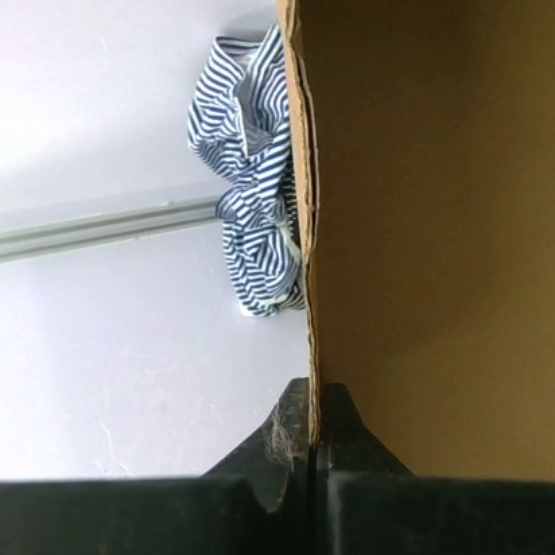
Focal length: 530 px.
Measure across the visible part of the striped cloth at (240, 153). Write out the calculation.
Real size ≈ 35.9 cm
Edge pixels: (231, 37), (253, 315)
Size in the image = √((253 − 231)² + (315 − 37)²) = 279 px
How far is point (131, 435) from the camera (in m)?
0.679
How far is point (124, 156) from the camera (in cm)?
69.4
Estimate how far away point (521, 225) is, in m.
0.160
